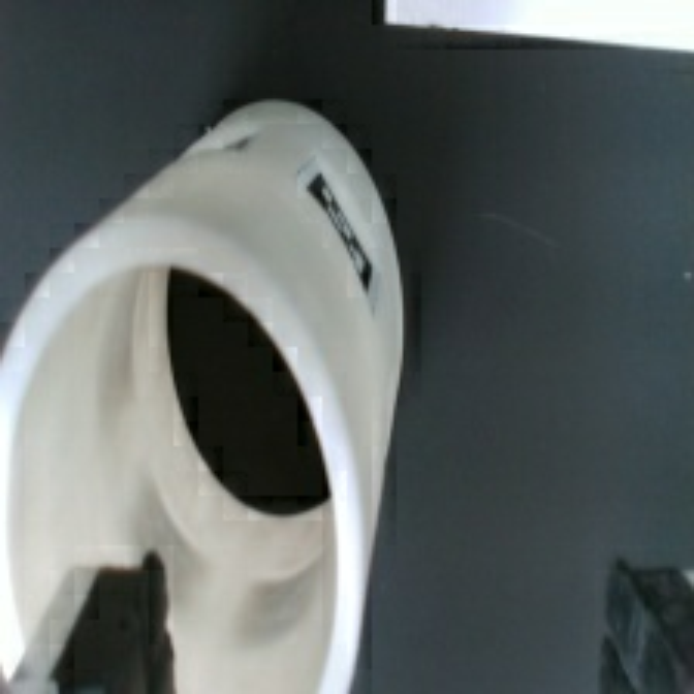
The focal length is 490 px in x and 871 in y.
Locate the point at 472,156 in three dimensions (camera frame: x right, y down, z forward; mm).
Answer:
(41, -36, 167)

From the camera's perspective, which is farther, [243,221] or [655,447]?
[655,447]

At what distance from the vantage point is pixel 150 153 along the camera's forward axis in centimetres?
16.9

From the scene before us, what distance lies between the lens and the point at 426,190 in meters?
0.169

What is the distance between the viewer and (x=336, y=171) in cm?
13.6

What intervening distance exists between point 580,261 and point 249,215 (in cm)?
13.2

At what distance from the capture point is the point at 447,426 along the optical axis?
0.179 metres

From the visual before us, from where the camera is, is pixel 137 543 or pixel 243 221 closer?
pixel 243 221

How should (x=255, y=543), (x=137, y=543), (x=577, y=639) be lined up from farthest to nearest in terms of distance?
(x=577, y=639) > (x=255, y=543) > (x=137, y=543)

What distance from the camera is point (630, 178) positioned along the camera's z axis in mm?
167

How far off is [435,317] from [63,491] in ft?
0.387

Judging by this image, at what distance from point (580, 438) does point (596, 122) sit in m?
0.063

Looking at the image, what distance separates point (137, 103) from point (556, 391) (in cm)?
15.7

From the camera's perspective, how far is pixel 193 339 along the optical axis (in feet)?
0.577

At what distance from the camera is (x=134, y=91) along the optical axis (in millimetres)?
167

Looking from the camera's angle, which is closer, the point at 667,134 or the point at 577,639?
the point at 667,134

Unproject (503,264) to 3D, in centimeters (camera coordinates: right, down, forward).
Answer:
(5.3, -1.5, 17.1)

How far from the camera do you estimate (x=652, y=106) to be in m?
0.164

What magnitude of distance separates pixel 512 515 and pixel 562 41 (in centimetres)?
9.5

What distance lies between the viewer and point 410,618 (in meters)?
0.188

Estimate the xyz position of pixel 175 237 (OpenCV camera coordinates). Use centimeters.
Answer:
(-2.5, -0.8, 7.0)

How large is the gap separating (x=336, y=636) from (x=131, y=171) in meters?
0.133

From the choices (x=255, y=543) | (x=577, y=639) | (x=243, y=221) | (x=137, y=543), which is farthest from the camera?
(x=577, y=639)
